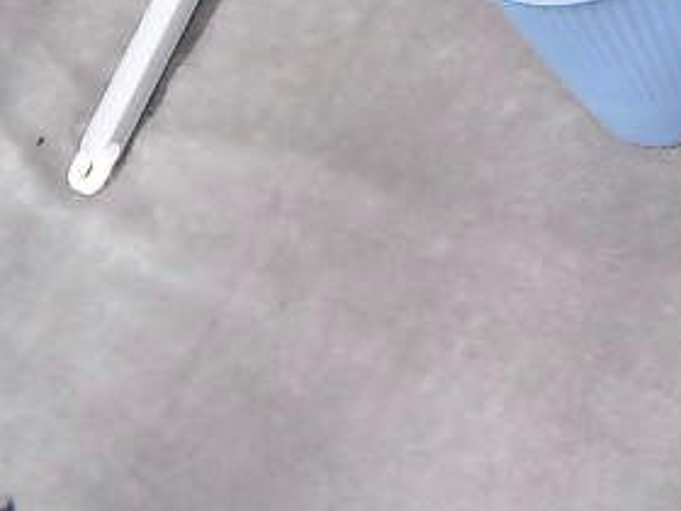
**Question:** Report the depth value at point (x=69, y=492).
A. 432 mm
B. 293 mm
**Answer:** A

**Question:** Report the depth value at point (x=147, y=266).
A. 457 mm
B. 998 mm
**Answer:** A

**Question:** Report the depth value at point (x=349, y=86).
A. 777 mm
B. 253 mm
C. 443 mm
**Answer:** C

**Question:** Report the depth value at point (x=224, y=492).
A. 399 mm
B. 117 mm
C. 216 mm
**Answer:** A

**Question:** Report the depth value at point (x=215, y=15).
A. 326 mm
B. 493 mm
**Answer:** B

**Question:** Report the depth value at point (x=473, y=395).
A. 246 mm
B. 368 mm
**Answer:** B

